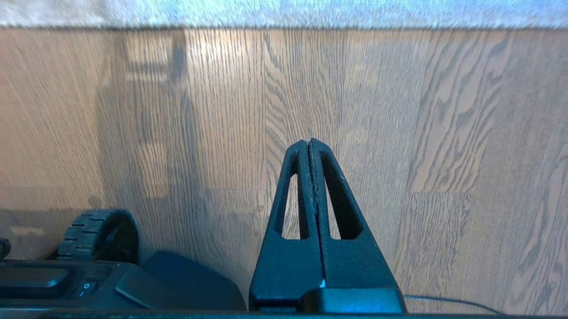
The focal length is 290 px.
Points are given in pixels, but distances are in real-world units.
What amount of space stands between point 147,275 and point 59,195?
30.3 cm

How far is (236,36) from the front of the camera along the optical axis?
17.09 inches

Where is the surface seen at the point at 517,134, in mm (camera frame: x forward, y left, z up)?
(471, -386, 47)

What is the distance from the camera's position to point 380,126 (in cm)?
47.1

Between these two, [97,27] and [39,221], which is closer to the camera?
[97,27]

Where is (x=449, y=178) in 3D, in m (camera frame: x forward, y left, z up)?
(0.496, -0.287, -0.029)

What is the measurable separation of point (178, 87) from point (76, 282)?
0.998 feet

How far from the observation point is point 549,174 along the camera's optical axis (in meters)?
0.495

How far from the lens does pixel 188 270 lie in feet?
1.766

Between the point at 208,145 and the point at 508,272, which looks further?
the point at 508,272

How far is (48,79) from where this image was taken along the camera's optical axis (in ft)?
1.518

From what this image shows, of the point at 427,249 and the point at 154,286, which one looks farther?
the point at 427,249

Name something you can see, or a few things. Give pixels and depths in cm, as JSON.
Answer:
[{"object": "small switch", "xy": [86, 287], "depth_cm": 34.3}, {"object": "knobbly black wheel", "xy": [95, 235], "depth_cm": 43.8}]

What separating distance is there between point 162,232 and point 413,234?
18.92 inches

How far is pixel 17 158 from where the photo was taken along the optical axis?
51.3cm

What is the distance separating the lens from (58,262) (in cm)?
37.5

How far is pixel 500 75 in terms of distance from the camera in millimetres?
440

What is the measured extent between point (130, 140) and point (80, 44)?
16.3 cm
